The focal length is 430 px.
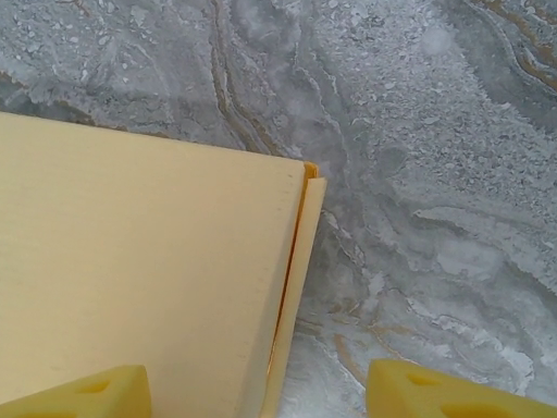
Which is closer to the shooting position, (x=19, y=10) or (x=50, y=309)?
(x=50, y=309)

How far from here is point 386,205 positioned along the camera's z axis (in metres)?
0.181

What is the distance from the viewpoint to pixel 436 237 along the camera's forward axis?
17.7 cm

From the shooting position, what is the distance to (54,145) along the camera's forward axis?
5.73 inches

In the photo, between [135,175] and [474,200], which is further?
[474,200]

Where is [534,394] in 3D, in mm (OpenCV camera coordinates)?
(98, 71, 166)

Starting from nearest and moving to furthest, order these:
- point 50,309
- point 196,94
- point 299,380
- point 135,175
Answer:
point 50,309
point 135,175
point 299,380
point 196,94

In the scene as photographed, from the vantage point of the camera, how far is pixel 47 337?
0.336 feet

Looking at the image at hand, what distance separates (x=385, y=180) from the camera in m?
0.182

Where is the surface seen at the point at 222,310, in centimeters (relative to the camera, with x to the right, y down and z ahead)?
(-1.5, 2.6, 10.9)

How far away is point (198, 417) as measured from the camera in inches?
3.68

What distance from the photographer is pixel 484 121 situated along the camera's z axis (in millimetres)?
181

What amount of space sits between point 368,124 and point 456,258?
0.066m

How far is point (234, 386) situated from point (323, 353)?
86mm

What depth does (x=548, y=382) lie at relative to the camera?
16.6cm

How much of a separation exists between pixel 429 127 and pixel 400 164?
19 millimetres

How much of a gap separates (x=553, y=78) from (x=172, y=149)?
0.510 ft

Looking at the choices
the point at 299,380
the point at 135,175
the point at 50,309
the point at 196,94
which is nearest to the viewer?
the point at 50,309

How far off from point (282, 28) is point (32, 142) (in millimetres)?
117

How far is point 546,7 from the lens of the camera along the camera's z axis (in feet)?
0.602

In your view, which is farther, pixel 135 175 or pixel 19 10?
pixel 19 10

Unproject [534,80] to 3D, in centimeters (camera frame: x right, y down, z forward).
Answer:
(10.4, -5.3, 18.0)

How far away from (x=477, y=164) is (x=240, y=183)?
0.338ft
